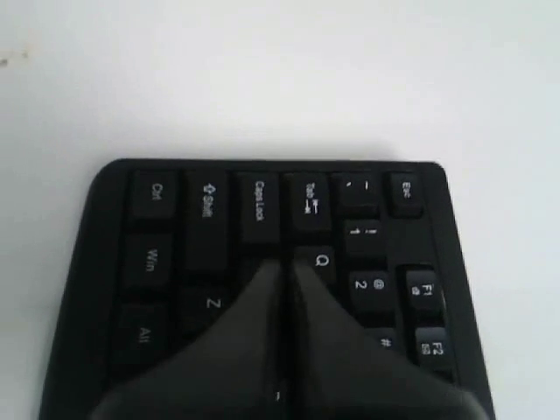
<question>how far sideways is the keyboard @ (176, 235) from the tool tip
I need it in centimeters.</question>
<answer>For the keyboard @ (176, 235): 3.8 centimeters to the left.</answer>
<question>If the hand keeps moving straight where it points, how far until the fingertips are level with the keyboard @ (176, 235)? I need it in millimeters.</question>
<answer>Roughly 37 millimeters ahead of the tips.</answer>
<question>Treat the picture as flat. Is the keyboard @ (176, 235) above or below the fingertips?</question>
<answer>The keyboard @ (176, 235) appears above the fingertips in the picture.</answer>
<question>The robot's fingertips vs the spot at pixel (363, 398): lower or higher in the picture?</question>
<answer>The robot's fingertips are higher in the picture.</answer>
